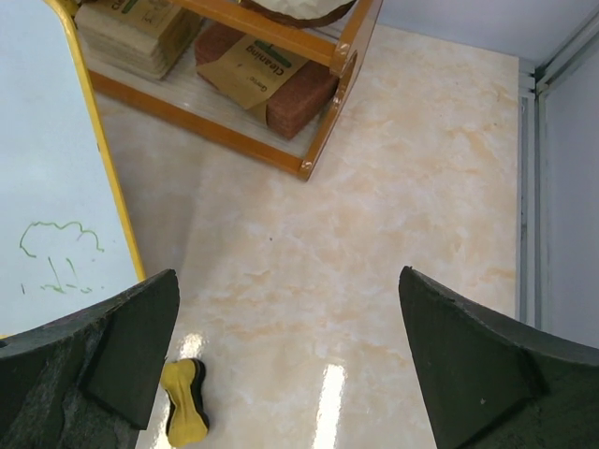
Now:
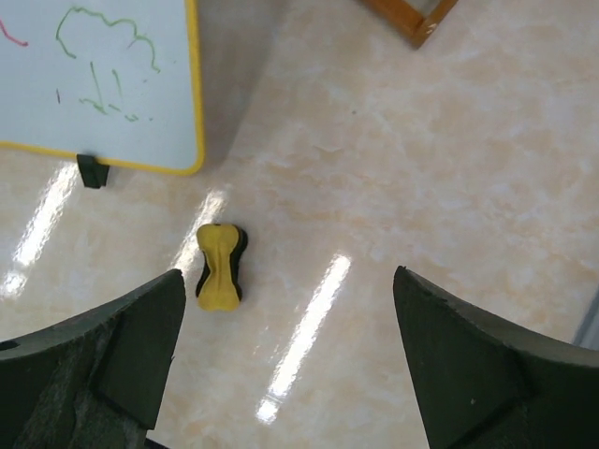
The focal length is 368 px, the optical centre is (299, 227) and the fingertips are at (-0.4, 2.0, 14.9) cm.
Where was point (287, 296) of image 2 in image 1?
[252, 411]
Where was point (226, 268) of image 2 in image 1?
[189, 400]
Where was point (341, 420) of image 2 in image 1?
out of view
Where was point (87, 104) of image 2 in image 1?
[48, 288]
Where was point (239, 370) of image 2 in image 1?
out of view
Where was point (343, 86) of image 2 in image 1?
[258, 221]
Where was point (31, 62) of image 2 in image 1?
out of view
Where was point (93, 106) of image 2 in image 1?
[52, 289]
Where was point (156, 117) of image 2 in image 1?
[107, 284]
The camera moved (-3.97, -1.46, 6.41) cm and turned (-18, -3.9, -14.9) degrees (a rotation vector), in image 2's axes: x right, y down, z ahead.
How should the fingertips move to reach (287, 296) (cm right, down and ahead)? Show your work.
Same point in image 1: (252, 411)
Lens distortion: small
Corrected for the turn = (252, 411) rotated by (18, 3.9, 14.9) degrees = (253, 270)
Shift in x = 253 - 287 = -34 px
Pixels from centre = 253 - 299 = -46 px
Depth = (focal length * move right - pixels from centre * move ahead) / shift = (368 * (-3.97) - (-46) * 6.41) / (-34) = (-1460.96 - (-294.86)) / (-34) = -1166.1 / (-34) = 34.3 cm
Right of the camera = (x - centre x) * depth / focal length = (287 - 299) * 34.3 / 368 = -1.1 cm
Down from the camera = (y - centre y) * depth / focal length = (296 - 227) * 34.3 / 368 = 6.4 cm
Offset = (right, down, depth) - fingertips = (-1.1, 6.4, 34.3) - (-0.4, 2.0, 14.9) = (-0.7, 4.4, 19.4) cm
Between the fingers? no
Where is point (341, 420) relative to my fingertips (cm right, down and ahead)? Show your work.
Same point in image 1: out of view, so can't triangulate
Depth ~ 33.6 cm
Right of the camera ~ 3.8 cm
Down from the camera ~ 17.8 cm
Offset = (right, down, depth) - fingertips = (3.8, 17.8, 33.6) - (-0.4, 2.0, 14.9) = (4.2, 15.8, 18.7) cm
Between the fingers? no
